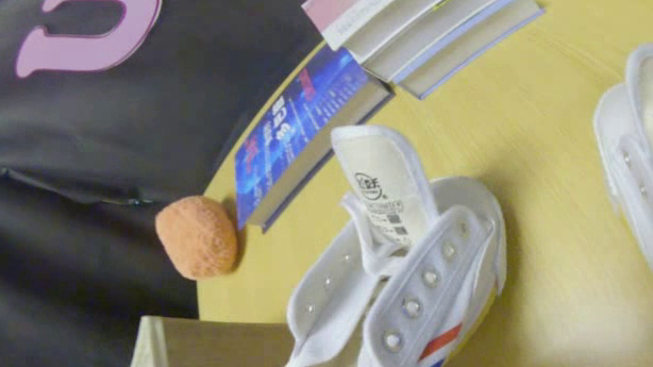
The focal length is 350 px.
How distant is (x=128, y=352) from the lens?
56.1 centimetres

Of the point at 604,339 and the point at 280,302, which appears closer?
the point at 604,339

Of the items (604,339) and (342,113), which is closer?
(604,339)

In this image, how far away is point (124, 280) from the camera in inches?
26.88

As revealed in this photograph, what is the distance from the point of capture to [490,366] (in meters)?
0.180

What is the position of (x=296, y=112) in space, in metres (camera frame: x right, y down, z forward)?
(-0.040, -0.105, 0.436)

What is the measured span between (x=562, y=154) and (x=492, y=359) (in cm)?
16.7

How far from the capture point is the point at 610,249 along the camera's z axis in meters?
0.150

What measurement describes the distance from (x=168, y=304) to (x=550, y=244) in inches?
30.31

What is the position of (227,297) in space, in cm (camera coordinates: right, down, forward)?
(-16.9, 20.1, 52.8)

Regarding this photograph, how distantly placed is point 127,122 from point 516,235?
78.3cm

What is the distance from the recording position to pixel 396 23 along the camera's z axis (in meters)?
0.273

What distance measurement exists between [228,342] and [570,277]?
236 mm

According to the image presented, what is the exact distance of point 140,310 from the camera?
0.655 meters

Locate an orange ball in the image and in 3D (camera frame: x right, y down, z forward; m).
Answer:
(197, 235), at (-0.190, 0.076, 0.484)

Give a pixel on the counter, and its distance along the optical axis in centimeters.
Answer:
(553,198), 19.2 centimeters

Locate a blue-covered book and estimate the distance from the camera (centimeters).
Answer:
[303, 130], 40.2 centimeters

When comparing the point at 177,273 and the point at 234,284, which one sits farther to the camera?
the point at 177,273

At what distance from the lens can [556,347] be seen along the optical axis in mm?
153

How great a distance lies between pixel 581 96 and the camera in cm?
19.6

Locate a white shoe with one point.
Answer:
(394,305)
